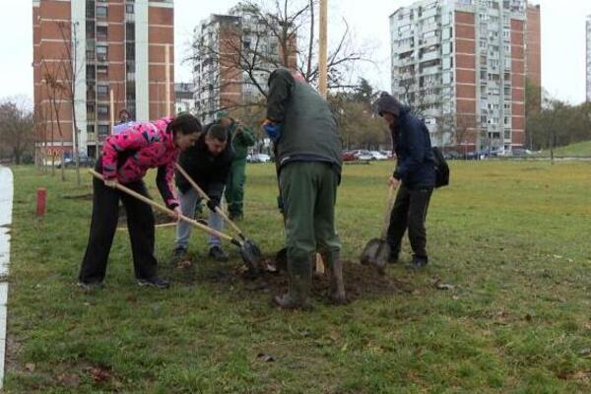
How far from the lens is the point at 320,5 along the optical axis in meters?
6.46

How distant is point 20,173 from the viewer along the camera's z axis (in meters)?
35.7

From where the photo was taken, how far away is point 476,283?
640cm

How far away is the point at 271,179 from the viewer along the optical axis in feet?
97.2

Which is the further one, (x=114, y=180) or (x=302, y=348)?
(x=114, y=180)

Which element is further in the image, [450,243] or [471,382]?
[450,243]

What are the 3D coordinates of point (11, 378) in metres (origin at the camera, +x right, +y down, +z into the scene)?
(-1.54, 0.99, 3.82)

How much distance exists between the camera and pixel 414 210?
711 centimetres

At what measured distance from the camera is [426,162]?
7086 mm

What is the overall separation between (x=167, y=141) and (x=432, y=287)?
2617 mm

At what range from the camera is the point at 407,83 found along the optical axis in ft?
211

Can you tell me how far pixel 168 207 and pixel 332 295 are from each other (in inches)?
70.4

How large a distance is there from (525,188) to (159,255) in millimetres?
18571

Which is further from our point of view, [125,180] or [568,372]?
[125,180]

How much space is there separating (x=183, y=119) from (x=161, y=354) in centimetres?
218

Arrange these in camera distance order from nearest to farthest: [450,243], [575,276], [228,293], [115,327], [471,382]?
1. [471,382]
2. [115,327]
3. [228,293]
4. [575,276]
5. [450,243]

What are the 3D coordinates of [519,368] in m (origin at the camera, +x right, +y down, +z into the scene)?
(1.30, 0.99, 4.06)

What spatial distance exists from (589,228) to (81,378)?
977 centimetres

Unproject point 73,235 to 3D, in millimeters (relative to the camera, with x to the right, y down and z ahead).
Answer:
(-2875, 504, 9094)

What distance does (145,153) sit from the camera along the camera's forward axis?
230 inches

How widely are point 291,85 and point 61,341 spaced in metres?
2.42

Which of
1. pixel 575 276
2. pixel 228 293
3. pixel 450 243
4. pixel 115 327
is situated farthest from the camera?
pixel 450 243

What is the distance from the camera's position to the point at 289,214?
17.1 feet
